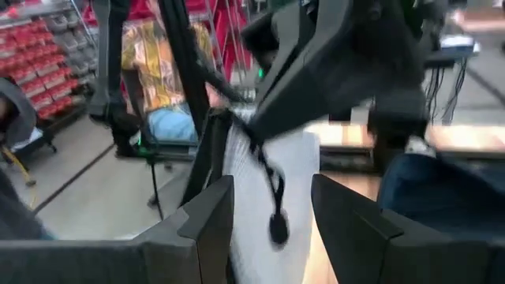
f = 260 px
Along the gripper's pointing direction, the small toggle located at (277, 227) lies ahead of the fingertips by 1.7 centimetres.
Per the wrist feed, pointing the jaws at the small toggle located at (277, 227) needs a move down.
Measured left/right from the fingertips, the small toggle located at (277, 227) sits 0.4 centimetres right.
